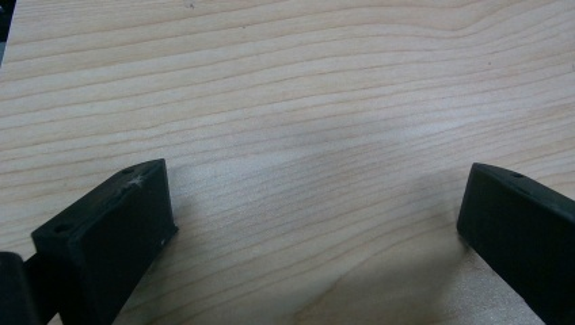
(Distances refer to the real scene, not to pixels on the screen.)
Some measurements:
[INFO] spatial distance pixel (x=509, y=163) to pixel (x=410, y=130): 1.6 inches.
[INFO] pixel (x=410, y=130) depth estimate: 4.7 inches.
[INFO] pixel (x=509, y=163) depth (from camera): 4.5 inches.
